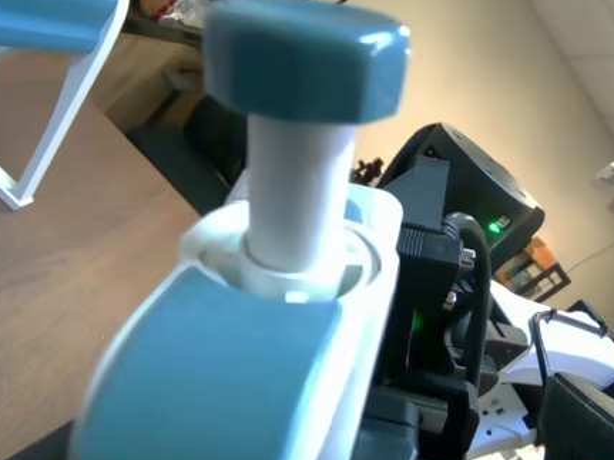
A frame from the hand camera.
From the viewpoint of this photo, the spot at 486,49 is 408.5 centimetres away.
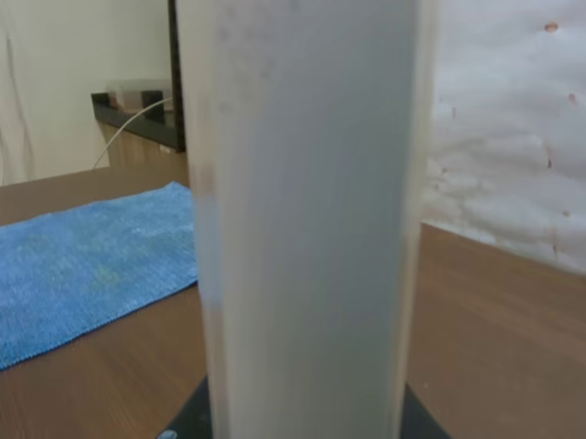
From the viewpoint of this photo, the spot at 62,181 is 70.5 centimetres away.
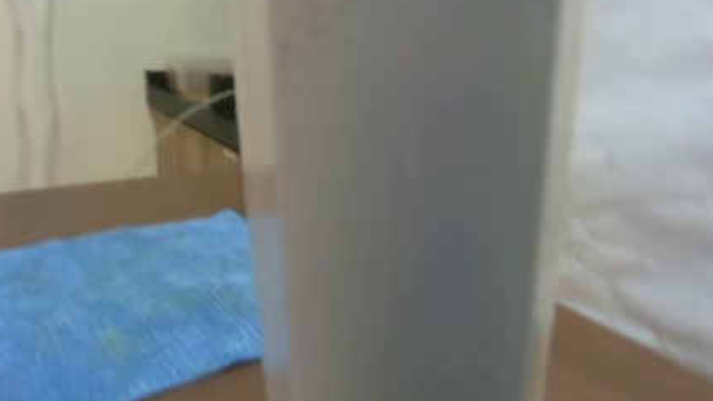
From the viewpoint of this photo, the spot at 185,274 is 54.3 centimetres away.
